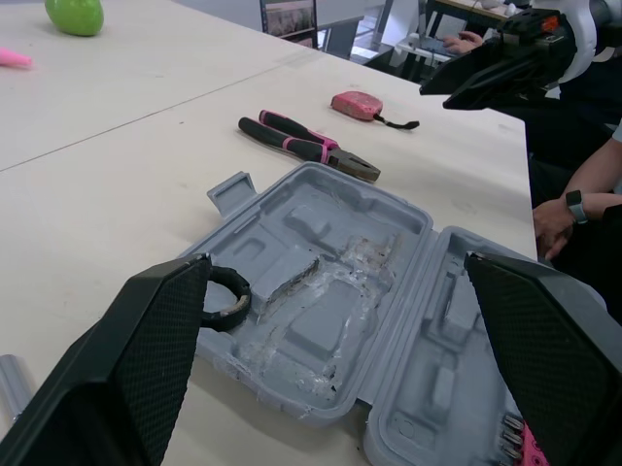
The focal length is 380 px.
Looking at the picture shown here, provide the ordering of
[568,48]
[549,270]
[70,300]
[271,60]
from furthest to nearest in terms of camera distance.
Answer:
[271,60]
[568,48]
[70,300]
[549,270]

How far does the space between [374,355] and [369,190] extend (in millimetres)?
160

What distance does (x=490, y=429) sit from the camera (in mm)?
185

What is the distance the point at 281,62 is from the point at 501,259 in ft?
2.080

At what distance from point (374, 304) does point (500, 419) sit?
8.9 centimetres

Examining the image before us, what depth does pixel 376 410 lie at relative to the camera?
17.2 cm

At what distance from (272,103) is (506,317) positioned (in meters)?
0.458

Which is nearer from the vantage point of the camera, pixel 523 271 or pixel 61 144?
pixel 523 271

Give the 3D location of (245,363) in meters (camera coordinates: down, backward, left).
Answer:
(0.065, -0.190, 0.032)

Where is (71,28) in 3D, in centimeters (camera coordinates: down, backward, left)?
(-28.8, -53.0, 33.3)

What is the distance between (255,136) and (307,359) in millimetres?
267

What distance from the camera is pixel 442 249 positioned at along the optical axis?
0.914 ft

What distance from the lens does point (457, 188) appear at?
40.7cm

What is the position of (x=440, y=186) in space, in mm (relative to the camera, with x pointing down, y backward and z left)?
(-49, -401, -138)

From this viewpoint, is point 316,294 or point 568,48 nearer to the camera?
point 316,294

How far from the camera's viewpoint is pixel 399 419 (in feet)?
0.584

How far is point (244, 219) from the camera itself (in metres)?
0.260

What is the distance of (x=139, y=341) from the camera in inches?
2.48

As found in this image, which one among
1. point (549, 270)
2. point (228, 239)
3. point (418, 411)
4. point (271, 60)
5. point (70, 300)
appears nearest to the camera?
point (549, 270)

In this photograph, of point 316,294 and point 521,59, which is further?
point 521,59

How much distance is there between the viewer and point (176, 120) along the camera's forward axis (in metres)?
0.400

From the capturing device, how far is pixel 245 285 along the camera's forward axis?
0.713 feet
